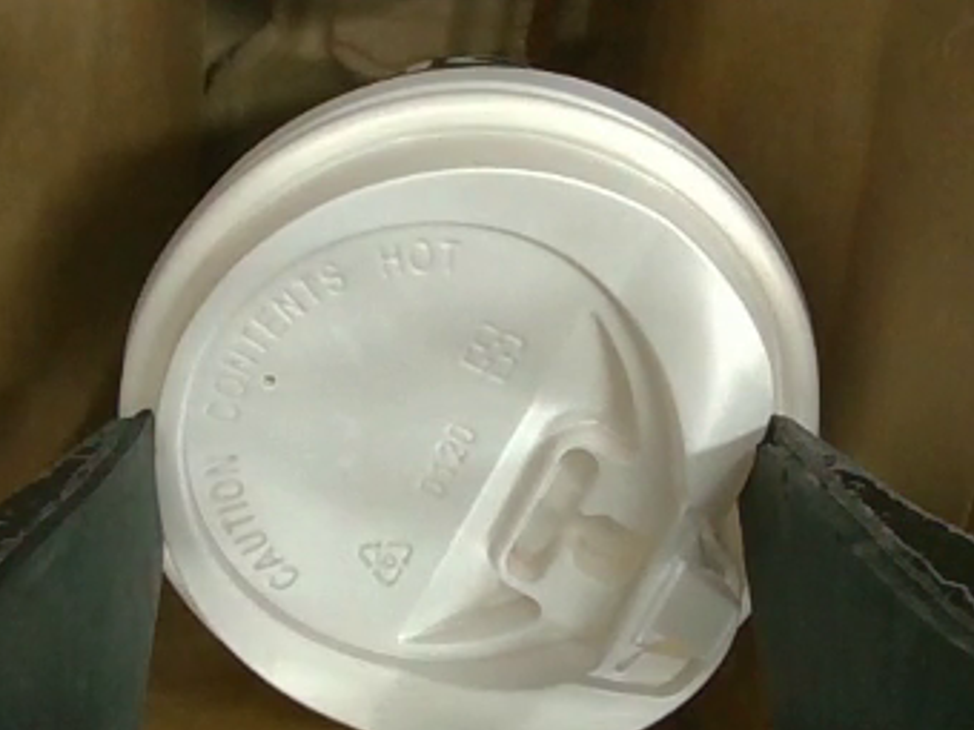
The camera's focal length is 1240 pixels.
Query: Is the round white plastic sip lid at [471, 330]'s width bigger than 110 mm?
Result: No.
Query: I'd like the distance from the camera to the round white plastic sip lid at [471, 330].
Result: 142 mm.
